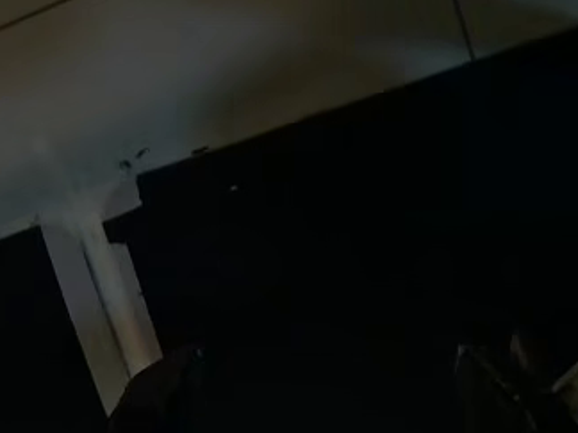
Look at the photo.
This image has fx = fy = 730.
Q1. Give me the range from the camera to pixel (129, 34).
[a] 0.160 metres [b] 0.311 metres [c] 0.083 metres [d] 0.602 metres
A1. d

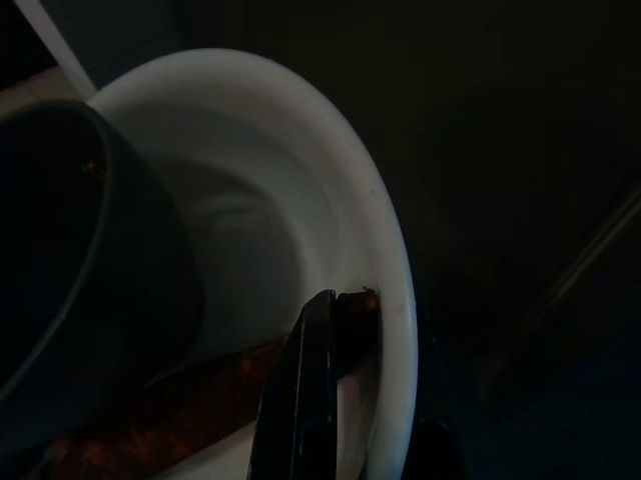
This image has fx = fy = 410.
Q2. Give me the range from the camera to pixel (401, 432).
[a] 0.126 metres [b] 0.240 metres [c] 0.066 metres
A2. c

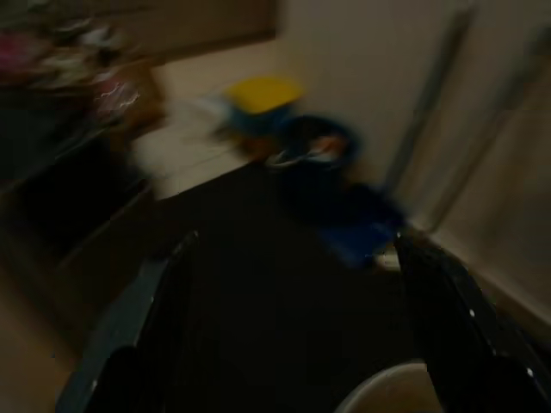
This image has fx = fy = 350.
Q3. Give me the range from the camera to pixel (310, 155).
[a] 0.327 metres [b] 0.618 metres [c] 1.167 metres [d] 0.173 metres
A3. c

